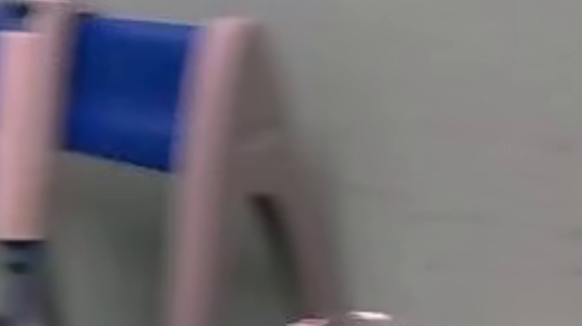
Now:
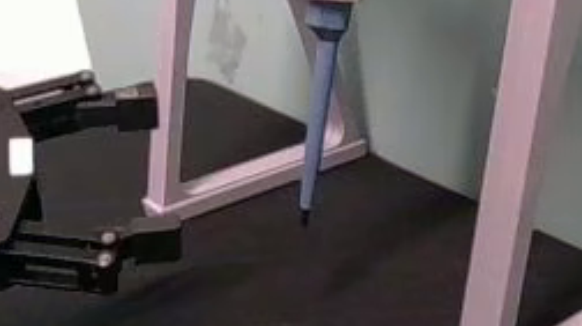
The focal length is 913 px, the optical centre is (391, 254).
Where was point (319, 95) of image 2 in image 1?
[13, 319]
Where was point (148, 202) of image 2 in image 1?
out of view
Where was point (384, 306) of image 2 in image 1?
out of view
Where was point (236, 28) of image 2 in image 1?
out of view
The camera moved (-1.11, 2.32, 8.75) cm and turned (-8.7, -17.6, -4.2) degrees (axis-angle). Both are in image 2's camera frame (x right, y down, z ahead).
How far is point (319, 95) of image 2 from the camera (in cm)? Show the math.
In image 1: (13, 319)
Lens distortion: small
With the camera's turn undone = (13, 319) rotated by (8.7, 17.6, 4.2) degrees = (314, 163)
Disparity in y = 163 - 95 = 68 px
Pixels from centre = 163 - 254 = -91 px
Depth = (focal length * move down - pixels from centre * move ahead) / disparity = (913 * 2.32 - (-91) * 8.75) / 68 = (2118.16 - (-796.25)) / 68 = 2914.41 / 68 = 42.9 cm
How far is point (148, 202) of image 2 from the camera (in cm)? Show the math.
In image 1: out of view, so can't triangulate
Estimated depth ≈ 58.1 cm
